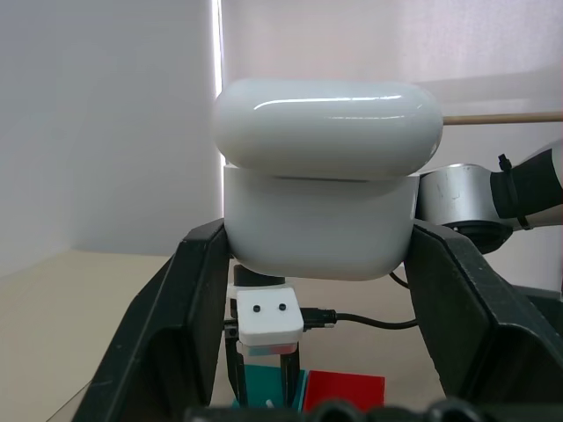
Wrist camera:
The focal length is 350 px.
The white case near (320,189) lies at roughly 8.2 cm from the camera.
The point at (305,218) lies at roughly 8.6 cm from the camera.
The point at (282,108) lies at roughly 6.9 cm from the camera.
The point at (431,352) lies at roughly 7.9 cm from the camera.
